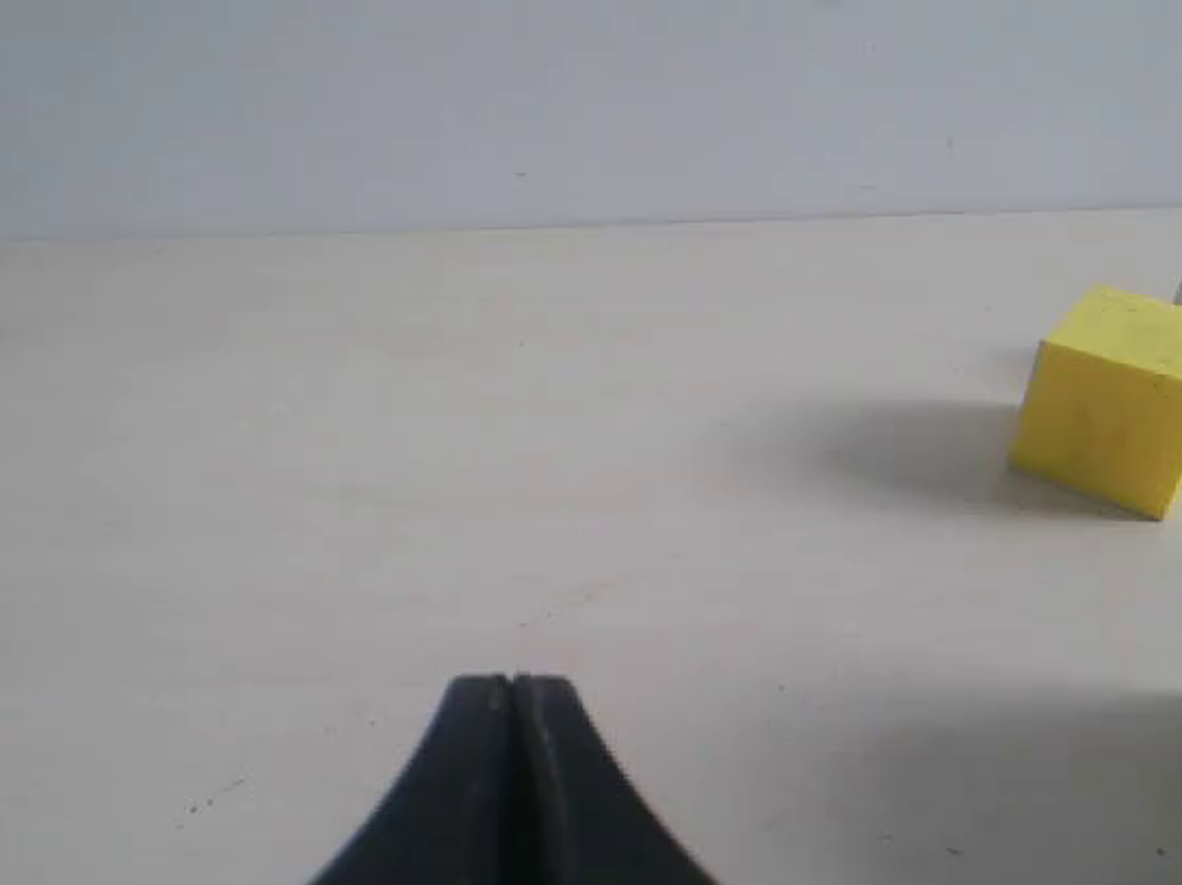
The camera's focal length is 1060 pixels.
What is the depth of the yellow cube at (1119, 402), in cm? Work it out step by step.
Actual span ≈ 7.9 cm
Edges: (1091, 493), (1152, 299)
Apparent span = √((1152 − 1091)² + (493 − 299)²) = 203 px
Distance = focal length × actual span ÷ apparent span = 1060 × 7.9 ÷ 203 = 41.3 cm
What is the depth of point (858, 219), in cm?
64.2
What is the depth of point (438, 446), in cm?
46.9
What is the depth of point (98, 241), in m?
0.674
